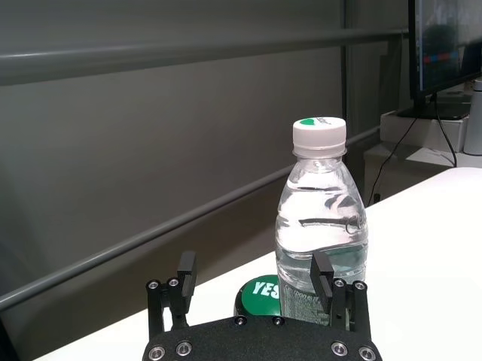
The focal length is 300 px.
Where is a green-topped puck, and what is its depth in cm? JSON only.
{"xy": [258, 297], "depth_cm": 30.5}
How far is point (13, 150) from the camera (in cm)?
58.1
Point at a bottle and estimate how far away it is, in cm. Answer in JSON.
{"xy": [321, 217], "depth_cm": 18.0}
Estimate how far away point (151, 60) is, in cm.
50.6
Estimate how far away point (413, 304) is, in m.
0.319
